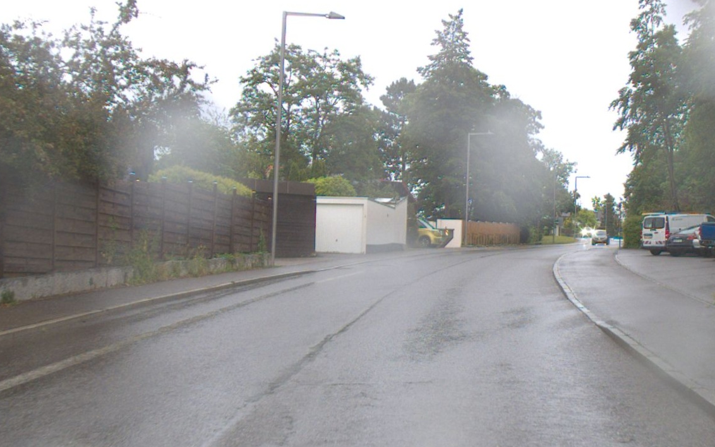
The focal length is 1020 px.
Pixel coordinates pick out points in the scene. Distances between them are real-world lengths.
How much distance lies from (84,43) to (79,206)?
400cm

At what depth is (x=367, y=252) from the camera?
49.0 m

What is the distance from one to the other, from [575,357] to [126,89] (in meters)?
9.67

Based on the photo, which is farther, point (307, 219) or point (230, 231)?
point (307, 219)

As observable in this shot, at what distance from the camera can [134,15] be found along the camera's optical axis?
54.2 ft

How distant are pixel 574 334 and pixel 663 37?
59.4m

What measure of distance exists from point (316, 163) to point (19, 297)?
49.7m

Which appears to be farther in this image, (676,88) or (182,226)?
(676,88)

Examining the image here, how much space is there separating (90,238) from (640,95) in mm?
55469

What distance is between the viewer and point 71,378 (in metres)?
10.2

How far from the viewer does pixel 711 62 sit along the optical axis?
193ft

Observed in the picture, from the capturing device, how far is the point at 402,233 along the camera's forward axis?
5621 cm

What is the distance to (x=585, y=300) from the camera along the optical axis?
19.8 metres

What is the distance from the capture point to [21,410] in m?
8.33

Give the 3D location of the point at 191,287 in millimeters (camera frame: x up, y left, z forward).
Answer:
(-1277, 3473, 21649)

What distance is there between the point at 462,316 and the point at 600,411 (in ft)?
26.6

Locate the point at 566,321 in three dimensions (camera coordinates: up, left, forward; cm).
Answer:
(-148, -334, 1609)

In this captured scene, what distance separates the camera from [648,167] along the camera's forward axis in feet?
233

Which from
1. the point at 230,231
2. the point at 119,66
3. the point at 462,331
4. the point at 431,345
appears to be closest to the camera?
the point at 431,345

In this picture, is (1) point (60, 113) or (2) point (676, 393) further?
(1) point (60, 113)

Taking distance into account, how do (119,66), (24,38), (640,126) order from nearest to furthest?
(24,38) < (119,66) < (640,126)

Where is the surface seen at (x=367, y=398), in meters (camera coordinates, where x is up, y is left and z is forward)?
(-1.46, -0.09, 9.02)

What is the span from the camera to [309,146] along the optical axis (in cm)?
7512
